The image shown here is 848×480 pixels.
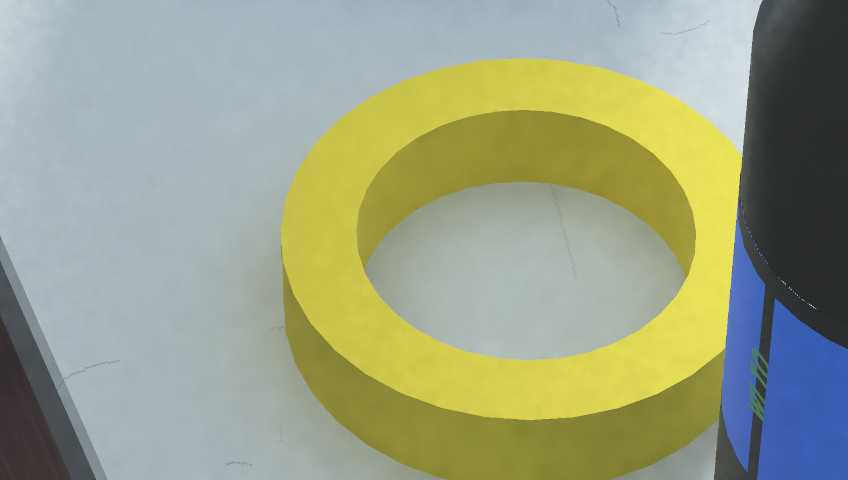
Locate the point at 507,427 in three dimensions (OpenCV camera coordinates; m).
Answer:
(0.018, 0.040, 0.838)

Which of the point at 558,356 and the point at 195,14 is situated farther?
the point at 195,14

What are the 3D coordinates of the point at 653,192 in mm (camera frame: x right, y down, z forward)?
(53, -11, 897)

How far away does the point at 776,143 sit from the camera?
26.56 inches

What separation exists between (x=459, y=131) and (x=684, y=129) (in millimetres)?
52

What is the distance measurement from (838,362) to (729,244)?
0.582ft

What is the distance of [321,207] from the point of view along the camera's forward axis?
2.879ft

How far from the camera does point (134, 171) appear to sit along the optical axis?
91.8 cm

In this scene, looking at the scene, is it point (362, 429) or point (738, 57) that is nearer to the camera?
point (362, 429)

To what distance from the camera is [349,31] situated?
3.117 feet

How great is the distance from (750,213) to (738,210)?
0.044 ft

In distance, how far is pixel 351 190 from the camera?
881 mm

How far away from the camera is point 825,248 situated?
2.220 ft

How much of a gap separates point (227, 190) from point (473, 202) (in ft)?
0.19

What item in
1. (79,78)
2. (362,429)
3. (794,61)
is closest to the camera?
(794,61)

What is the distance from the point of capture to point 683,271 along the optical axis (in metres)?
0.90

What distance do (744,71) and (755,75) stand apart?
0.26 meters

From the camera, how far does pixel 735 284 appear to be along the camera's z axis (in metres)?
0.72

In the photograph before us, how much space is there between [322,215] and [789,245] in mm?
210

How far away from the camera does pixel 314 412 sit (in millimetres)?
868

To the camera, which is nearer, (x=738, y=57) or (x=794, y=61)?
(x=794, y=61)

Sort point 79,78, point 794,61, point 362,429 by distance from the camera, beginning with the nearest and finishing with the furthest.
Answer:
point 794,61 < point 362,429 < point 79,78

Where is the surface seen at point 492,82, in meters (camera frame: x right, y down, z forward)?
(0.016, -0.036, 0.904)
